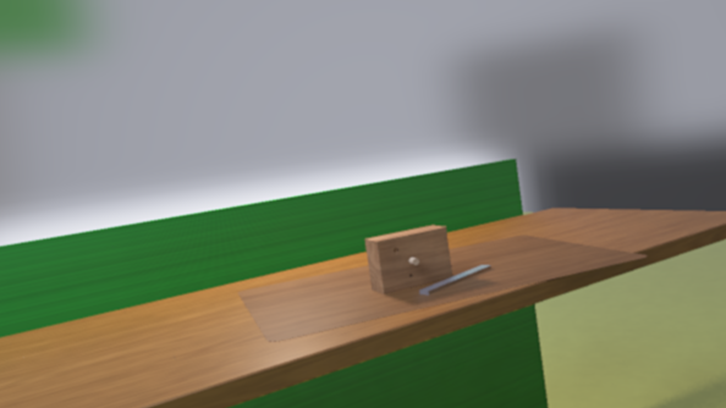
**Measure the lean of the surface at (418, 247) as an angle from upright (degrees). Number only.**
0

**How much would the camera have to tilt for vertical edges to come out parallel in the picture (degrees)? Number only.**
5

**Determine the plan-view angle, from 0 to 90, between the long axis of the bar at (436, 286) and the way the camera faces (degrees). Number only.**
46

